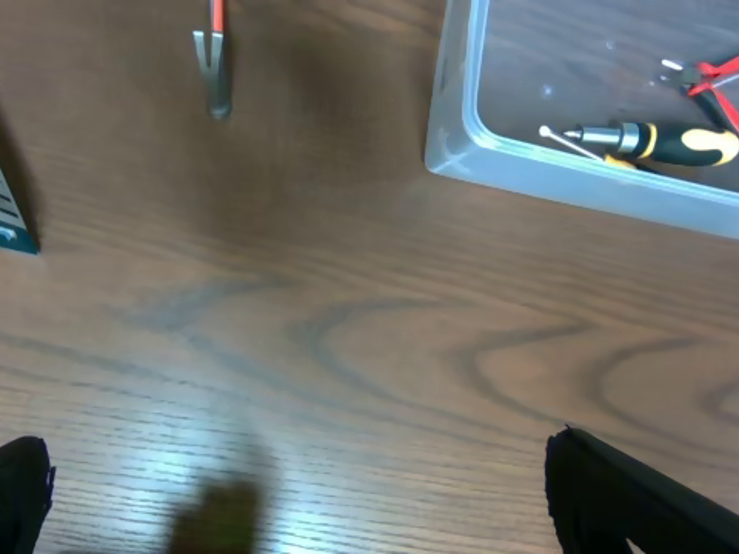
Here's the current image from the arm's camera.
end effector lateral offset to the screwdriver at (644, 145): right by 244 millimeters
vertical fingertip jog to the screwdriver at (644, 145) in wrist frame: up by 2 millimeters
jaw tips to the screwdriver at (644, 145) forward along the tool axis: 287 millimeters
